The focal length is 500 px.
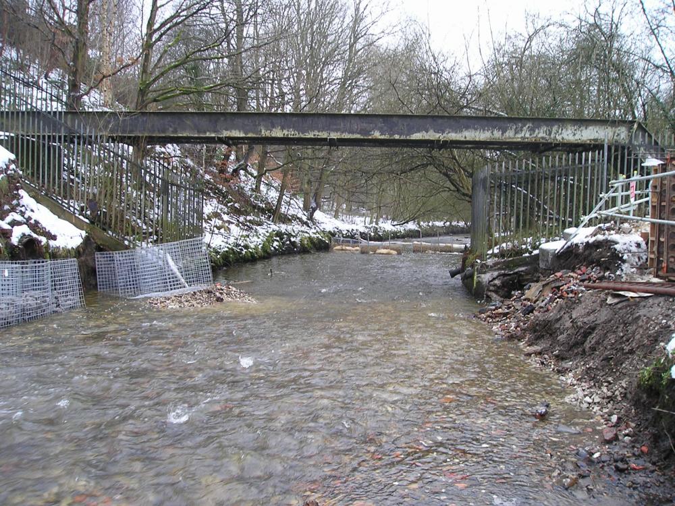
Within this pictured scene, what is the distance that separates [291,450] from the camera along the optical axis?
3.88 m

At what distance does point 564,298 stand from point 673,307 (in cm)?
244

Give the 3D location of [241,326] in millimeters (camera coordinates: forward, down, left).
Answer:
(8023, 1179, 1548)

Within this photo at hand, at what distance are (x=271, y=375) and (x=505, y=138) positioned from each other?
9.38 meters

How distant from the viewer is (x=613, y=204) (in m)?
10.7

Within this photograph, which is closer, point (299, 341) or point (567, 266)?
point (299, 341)

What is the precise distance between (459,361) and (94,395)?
13.5 ft

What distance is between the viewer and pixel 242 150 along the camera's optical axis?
28.4 m

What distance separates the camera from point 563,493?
3262 millimetres

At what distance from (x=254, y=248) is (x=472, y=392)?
15.3m

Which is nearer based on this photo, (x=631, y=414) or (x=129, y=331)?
(x=631, y=414)

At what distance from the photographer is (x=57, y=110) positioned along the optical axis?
11852 millimetres

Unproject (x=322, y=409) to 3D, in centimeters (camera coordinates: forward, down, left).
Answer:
(466, 146, 14)

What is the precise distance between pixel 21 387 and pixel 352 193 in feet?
81.0

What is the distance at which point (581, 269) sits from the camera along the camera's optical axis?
791cm

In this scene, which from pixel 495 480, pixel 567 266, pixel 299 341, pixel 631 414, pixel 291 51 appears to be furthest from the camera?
pixel 291 51

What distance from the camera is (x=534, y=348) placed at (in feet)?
21.5

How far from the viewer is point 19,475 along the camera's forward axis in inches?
135

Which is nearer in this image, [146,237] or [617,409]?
[617,409]

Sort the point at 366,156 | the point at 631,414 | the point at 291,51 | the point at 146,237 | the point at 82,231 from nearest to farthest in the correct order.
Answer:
the point at 631,414 → the point at 82,231 → the point at 146,237 → the point at 366,156 → the point at 291,51

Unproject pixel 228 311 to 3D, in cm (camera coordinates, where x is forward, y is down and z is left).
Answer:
(923, 108, 202)

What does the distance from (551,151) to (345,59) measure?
1748 cm

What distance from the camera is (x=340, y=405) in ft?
15.6
